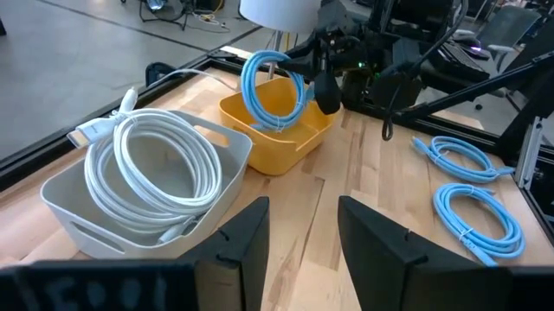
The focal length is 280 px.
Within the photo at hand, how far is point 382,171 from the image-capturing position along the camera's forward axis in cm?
51.4

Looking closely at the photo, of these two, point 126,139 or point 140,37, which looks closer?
point 126,139

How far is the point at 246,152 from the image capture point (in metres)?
0.370

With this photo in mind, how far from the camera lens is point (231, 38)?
141.45 inches

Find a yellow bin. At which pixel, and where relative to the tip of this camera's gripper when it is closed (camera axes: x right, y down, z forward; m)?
[279, 130], offset (-0.011, -0.065, 0.345)

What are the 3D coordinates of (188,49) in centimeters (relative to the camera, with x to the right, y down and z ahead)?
(-104.7, -125.1, 320.6)

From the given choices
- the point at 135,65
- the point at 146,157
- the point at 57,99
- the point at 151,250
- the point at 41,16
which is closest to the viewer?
the point at 151,250

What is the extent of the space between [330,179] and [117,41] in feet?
11.322

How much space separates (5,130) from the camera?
5.576 feet

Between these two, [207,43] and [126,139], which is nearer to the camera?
[126,139]

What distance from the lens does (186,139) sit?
36.9cm

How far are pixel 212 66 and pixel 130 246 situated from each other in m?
0.597

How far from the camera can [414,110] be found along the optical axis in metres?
0.658

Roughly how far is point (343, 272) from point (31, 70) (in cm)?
302.5

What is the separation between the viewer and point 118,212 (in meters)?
0.280

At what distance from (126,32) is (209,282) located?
13.209 feet

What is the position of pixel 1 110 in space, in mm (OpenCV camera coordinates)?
(-1847, -321, 1846)

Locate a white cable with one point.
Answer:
[157,176]

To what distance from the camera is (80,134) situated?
0.261 m
